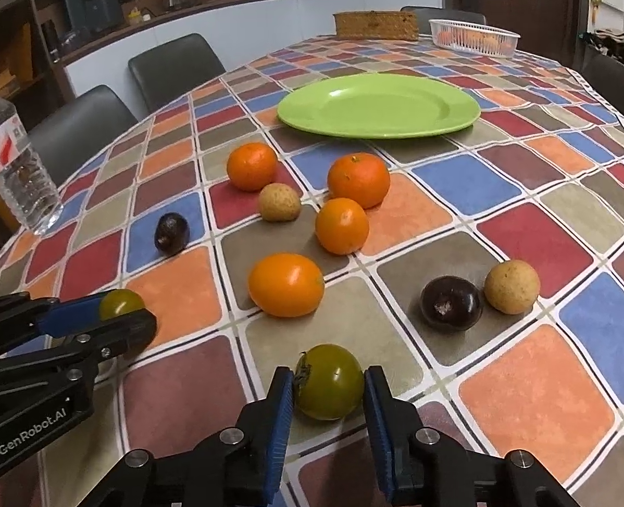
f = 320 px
What's the depth to the table located at (557, 242)? -> ~16.5 cm
Let me know the depth of the surface at (549, 79). -> ~48.7 cm
What's the distance from my viewpoint to the surface at (214, 47)? -> ~115.9 cm
How far does the camera sit from the surface at (228, 320)? -> ~16.1 cm
Work out which of the surface at (92, 371) and the surface at (422, 90) is closer to the camera. -> the surface at (92, 371)
Tell me the distance from the viewpoint to the surface at (392, 240). -> ~18.4 cm
How much distance separates the camera from the surface at (407, 187)? -> ~22.0 cm
